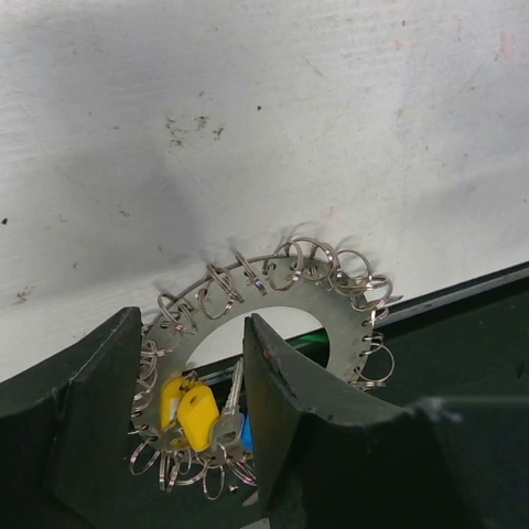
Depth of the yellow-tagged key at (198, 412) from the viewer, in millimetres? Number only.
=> 221
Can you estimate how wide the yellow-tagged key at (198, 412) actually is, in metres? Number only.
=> 0.022
